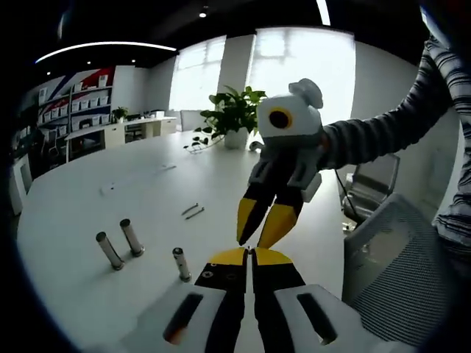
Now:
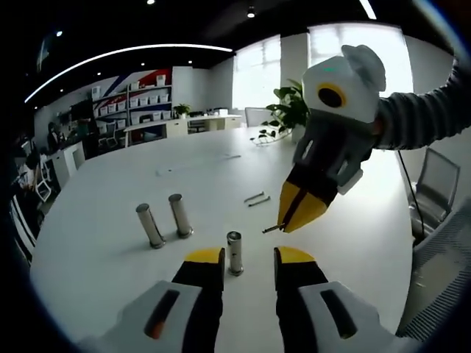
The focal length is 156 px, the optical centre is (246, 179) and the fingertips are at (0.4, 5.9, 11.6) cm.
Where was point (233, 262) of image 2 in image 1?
[182, 271]
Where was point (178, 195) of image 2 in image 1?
[127, 220]
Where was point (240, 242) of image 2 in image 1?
[182, 255]
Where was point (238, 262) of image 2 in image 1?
[185, 270]
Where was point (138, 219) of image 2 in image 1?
[99, 247]
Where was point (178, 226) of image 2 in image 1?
[131, 247]
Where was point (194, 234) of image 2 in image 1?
[145, 251]
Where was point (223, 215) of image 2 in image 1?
[166, 230]
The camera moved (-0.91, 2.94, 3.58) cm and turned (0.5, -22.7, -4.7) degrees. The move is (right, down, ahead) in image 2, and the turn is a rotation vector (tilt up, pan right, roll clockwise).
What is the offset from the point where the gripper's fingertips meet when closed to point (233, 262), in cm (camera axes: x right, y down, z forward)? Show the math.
In image 1: (182, 271)
Lens distortion: too large to triangulate
Estimated depth ≈ 14.8 cm
Right of the camera ≈ -1.3 cm
Down from the camera ≈ 8.8 cm
From the fingertips = (right, down, depth) − fingertips = (-1.3, 8.8, 14.8) − (0.4, 5.9, 11.6) = (-1.7, 2.9, 3.2) cm
Is that point where the fingertips would close? no
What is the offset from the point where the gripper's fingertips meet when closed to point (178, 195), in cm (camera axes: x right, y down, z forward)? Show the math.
In image 1: (127, 220)
Lens distortion: too large to triangulate
Estimated depth ≈ 19.1 cm
Right of the camera ≈ -8.9 cm
Down from the camera ≈ 2.1 cm
From the fingertips = (right, down, depth) − fingertips = (-8.9, 2.1, 19.1) − (0.4, 5.9, 11.6) = (-9.3, -3.8, 7.5) cm
Is that point where the fingertips would close? no
